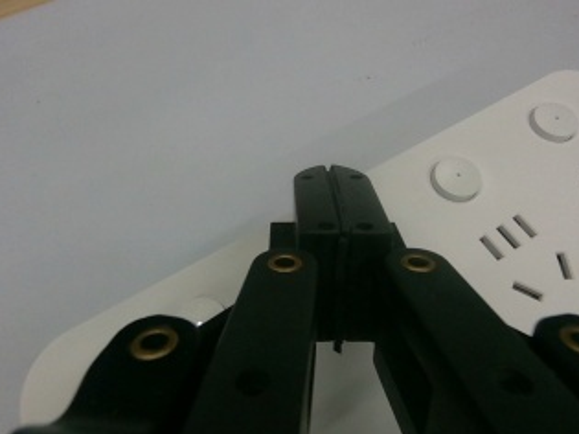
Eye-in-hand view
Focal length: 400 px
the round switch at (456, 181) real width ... 15 millimetres
